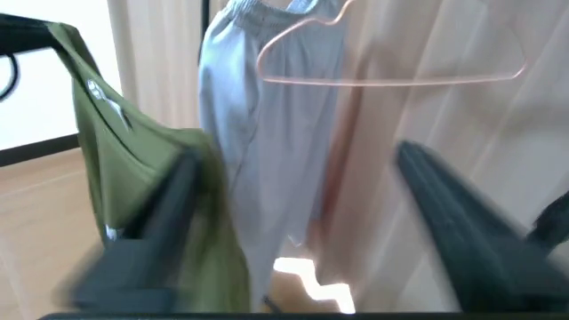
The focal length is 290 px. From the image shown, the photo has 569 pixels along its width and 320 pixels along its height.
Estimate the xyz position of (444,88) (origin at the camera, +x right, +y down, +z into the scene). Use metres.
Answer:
(0.297, -0.129, 0.526)

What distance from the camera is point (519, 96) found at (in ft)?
1.538

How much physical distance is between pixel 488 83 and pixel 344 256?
57.4cm

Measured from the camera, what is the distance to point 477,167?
21.51 inches

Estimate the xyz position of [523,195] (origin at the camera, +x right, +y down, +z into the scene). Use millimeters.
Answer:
(439, 66, 522)

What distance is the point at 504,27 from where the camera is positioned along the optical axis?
44.5cm

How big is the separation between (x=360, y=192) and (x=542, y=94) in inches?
15.45

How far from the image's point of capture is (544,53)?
432mm

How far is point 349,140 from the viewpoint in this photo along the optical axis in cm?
67.9

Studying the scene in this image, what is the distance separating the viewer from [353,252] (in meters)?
0.820

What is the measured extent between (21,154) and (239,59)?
65.72 inches

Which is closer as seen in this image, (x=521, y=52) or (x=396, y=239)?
(x=521, y=52)

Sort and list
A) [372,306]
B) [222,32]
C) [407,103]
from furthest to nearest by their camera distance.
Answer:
1. [372,306]
2. [407,103]
3. [222,32]

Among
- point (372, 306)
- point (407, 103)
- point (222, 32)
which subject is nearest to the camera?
point (222, 32)

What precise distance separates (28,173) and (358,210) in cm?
151.5

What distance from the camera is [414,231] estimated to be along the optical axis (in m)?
0.692

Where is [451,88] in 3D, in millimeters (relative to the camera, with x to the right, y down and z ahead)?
(305, -128, 520)

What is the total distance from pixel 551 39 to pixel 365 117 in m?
0.314

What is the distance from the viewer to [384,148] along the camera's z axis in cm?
64.0

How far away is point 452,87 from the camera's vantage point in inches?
20.41

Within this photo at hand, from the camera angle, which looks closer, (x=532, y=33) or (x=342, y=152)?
(x=532, y=33)

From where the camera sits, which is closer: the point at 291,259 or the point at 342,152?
the point at 342,152

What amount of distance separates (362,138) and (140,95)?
905 millimetres
